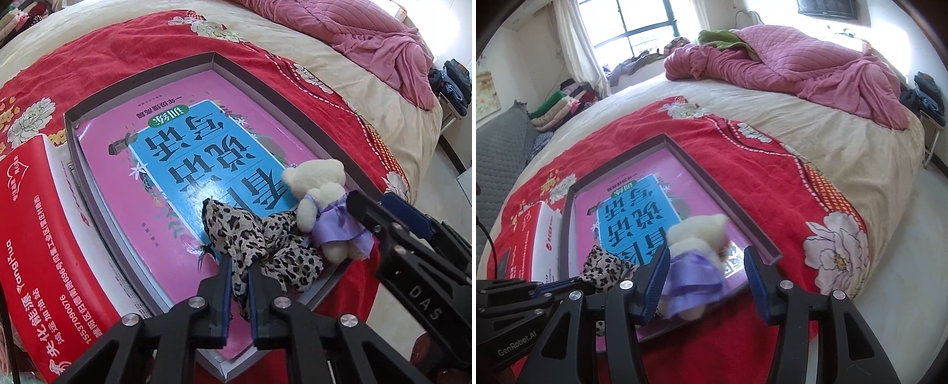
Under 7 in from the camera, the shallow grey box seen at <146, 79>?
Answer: No
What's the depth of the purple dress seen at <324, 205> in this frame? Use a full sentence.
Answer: Along the camera's viewing axis, the purple dress seen at <324, 205> is 6.5 in out.
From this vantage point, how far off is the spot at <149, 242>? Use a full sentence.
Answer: The camera is separated from the spot at <149, 242> by 6.4 in.
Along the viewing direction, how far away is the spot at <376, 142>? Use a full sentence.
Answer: By my estimate, the spot at <376, 142> is 10.6 in from the camera.
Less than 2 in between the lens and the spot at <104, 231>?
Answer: No
